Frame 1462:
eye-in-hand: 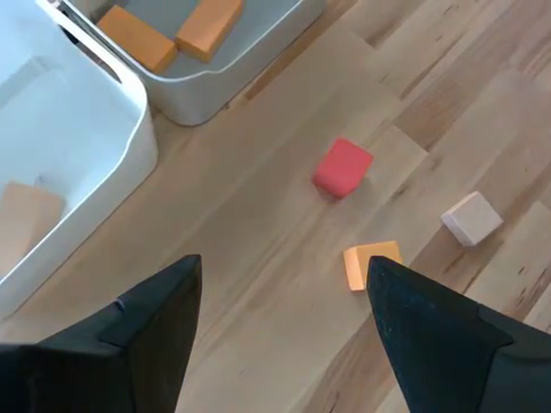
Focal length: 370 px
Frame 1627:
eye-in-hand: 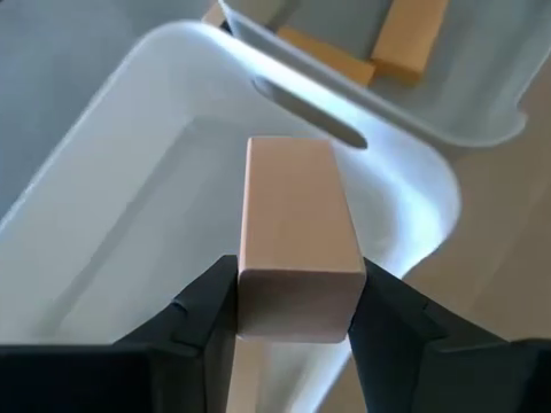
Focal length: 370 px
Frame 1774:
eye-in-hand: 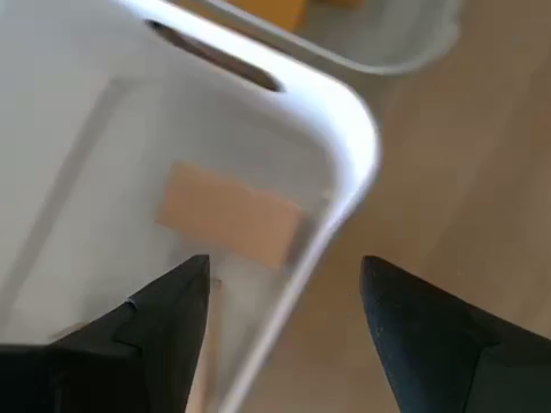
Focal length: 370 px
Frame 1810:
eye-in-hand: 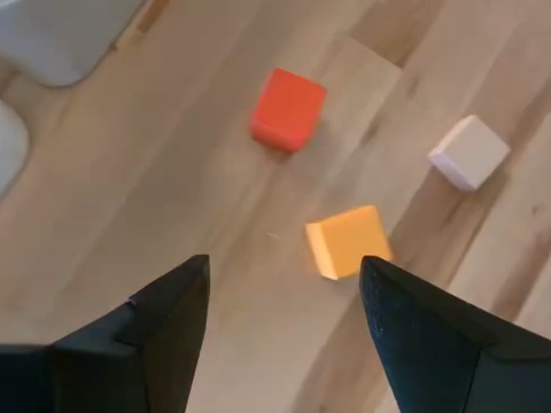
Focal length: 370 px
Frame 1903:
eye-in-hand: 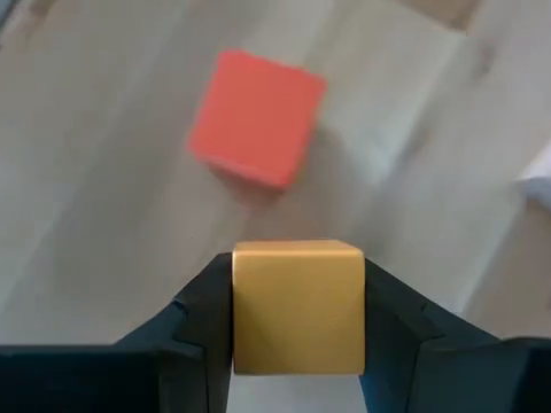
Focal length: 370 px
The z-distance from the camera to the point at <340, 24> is 13.4 cm.
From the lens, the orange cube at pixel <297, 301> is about 8.3 cm away.
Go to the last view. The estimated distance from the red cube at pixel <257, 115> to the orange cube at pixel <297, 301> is 4.9 cm.
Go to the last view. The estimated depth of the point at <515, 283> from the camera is 12.7 cm.
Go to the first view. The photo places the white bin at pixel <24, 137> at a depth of 27.7 cm.
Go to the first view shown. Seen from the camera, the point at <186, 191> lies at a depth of 28.3 cm.
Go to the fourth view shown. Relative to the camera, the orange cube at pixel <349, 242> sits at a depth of 18.3 cm.
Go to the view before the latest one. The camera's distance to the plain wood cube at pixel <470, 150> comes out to 21.1 cm.
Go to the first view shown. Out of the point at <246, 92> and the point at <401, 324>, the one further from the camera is the point at <246, 92>.
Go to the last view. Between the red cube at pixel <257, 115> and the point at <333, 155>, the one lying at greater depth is the point at <333, 155>.
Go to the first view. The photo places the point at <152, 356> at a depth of 6.6 cm.
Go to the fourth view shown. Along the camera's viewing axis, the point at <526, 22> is 24.0 cm out.
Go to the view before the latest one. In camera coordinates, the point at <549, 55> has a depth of 23.9 cm.
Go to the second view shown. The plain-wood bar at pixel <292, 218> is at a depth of 10.1 cm.
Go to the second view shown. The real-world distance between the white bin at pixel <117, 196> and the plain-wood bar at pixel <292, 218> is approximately 13.0 cm.
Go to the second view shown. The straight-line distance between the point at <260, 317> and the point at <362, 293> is 2.6 cm.
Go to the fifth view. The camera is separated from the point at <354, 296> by 8.5 cm.
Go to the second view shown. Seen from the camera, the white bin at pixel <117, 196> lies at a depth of 19.5 cm.
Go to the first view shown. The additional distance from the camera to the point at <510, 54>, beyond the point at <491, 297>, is 5.4 cm.
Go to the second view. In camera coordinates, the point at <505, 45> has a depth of 22.9 cm.
